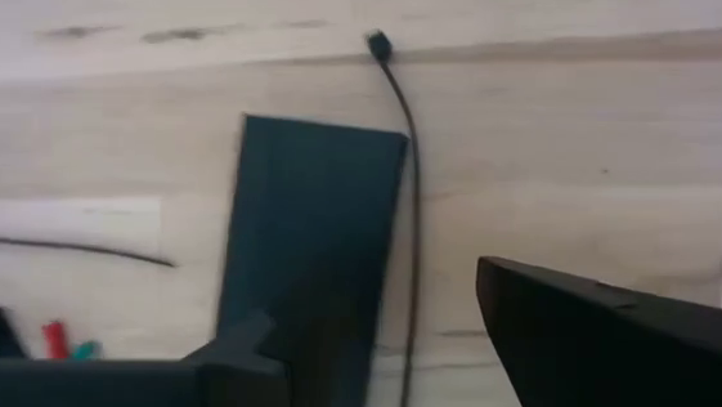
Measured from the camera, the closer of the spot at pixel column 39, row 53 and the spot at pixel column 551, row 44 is the spot at pixel column 551, row 44.
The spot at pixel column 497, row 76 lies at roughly 12.5cm from the camera.
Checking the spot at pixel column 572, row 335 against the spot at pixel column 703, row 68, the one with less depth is the spot at pixel column 572, row 335.
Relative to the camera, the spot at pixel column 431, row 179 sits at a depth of 12.9cm.
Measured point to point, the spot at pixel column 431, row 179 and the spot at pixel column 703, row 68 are 8.3cm apart.
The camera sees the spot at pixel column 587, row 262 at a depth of 12.1cm.
